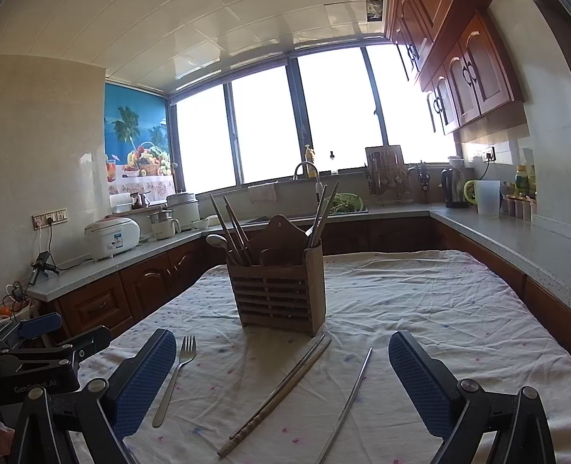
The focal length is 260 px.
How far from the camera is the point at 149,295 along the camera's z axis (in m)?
1.17

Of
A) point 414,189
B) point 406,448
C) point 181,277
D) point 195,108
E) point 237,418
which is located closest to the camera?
point 406,448

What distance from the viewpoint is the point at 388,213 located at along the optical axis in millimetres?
1312

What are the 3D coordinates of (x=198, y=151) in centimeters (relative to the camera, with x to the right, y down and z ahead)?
(-86.6, -82.6, 241.3)

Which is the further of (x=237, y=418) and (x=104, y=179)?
(x=104, y=179)

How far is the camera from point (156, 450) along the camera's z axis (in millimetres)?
165

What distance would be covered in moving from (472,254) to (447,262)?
0.23 meters

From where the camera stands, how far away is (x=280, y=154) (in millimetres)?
2198

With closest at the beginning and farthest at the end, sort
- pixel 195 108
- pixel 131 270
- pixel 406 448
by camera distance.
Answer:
pixel 406 448 → pixel 131 270 → pixel 195 108

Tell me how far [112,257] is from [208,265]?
2.207ft

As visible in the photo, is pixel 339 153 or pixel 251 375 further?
pixel 339 153

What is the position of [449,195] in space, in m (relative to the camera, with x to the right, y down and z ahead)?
(0.922, -0.229, 1.226)

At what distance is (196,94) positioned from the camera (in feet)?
7.55

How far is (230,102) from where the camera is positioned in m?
2.22

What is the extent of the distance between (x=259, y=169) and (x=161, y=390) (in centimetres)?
216.4

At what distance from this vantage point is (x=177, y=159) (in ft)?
7.99

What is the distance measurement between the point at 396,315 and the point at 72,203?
5.862ft

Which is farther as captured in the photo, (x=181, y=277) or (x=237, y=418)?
(x=181, y=277)

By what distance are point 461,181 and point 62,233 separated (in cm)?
237.0

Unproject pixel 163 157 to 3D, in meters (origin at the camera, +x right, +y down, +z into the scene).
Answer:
(-1.201, -0.768, 2.277)

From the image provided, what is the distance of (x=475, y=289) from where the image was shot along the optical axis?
1.312 feet

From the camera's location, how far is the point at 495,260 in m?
0.51

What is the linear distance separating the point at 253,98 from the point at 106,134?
1346mm
